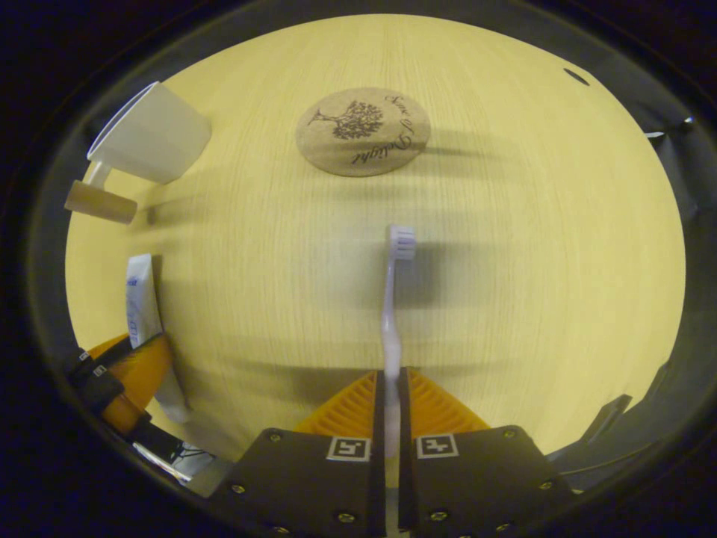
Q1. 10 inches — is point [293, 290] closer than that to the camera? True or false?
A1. true

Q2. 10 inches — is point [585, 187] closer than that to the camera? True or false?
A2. true

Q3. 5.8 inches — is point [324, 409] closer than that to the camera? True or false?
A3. true

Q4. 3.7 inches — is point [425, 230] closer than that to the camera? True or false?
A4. false

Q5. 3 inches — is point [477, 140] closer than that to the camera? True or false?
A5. false

